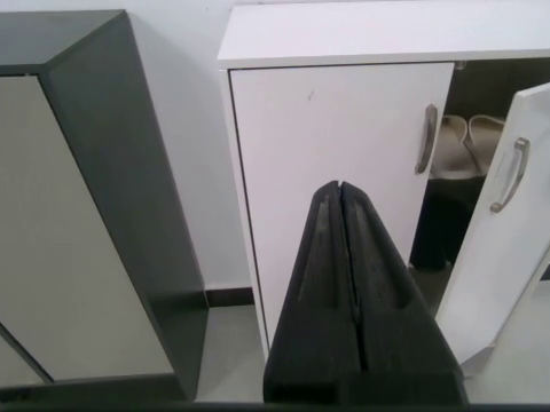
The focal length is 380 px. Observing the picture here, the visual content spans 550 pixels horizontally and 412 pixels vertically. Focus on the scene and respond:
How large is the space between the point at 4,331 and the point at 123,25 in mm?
519

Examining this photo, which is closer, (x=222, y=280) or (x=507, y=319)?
(x=507, y=319)

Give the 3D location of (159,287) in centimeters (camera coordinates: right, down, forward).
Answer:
(-19.7, 14.1, 67.3)

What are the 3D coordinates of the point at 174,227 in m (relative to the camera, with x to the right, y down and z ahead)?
(-0.198, 0.042, 0.778)

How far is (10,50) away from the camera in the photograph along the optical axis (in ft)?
1.382

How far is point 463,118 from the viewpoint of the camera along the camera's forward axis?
58.8 centimetres

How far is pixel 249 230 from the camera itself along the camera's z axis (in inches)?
20.00

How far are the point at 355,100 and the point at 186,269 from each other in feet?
1.895

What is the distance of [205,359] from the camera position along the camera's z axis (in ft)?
3.057

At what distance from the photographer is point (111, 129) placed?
52.1cm

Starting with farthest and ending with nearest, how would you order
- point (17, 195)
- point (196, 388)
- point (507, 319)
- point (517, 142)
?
1. point (196, 388)
2. point (507, 319)
3. point (17, 195)
4. point (517, 142)

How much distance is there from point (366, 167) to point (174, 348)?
20.27 inches

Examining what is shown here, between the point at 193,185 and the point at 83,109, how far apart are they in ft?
1.170

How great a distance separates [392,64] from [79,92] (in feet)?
1.125

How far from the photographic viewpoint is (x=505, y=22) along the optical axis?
468 mm

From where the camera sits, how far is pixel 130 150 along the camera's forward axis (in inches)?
22.77

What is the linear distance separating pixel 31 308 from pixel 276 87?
1.699ft

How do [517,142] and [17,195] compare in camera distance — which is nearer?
[517,142]

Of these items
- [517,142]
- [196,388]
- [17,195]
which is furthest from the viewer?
[196,388]

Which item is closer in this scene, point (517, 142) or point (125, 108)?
point (517, 142)

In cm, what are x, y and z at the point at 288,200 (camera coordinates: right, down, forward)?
(1.7, -0.6, 48.2)

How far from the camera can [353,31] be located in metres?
0.439

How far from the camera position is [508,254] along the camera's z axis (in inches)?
19.83
